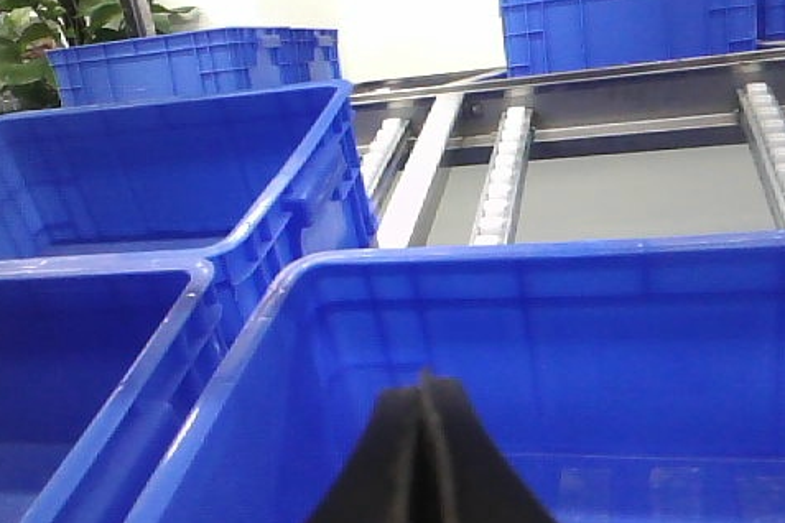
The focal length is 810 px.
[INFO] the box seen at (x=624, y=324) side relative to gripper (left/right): right
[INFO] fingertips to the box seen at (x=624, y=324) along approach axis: 32.4 cm
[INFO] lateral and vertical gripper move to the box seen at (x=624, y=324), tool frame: right 12.2 cm, down 15.0 cm
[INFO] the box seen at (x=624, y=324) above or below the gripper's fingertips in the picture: above
